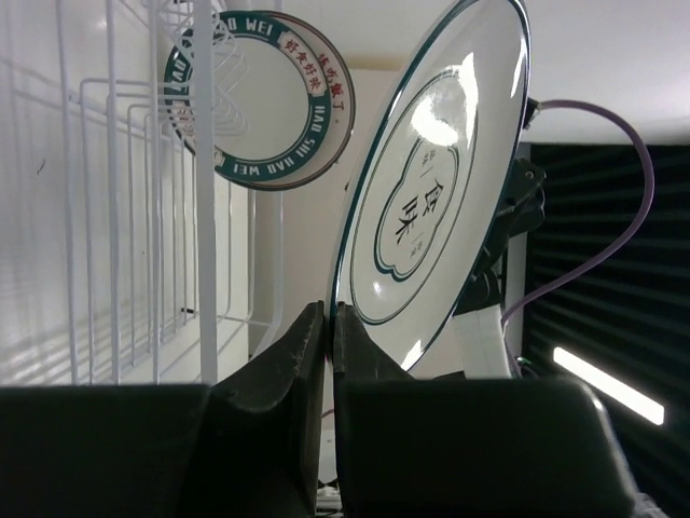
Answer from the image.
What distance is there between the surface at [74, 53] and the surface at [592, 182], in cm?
391.4cm

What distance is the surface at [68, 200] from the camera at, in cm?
Around 27.9cm.

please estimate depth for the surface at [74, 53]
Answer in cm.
Estimated at 29.7cm.

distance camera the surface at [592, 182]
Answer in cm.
Looks like 348.4cm.

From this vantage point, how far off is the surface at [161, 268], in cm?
It's about 44.2cm away.

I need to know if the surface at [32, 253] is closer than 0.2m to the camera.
no

